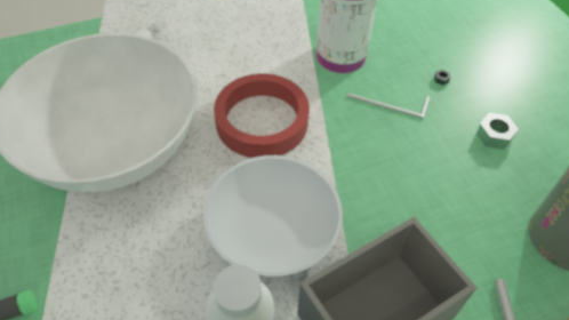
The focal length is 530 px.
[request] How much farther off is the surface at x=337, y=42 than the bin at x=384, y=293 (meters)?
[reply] 0.126 m
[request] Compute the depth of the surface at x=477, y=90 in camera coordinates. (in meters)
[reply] 0.594 m
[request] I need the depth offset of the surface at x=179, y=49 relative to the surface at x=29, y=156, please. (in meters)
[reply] 0.136 m
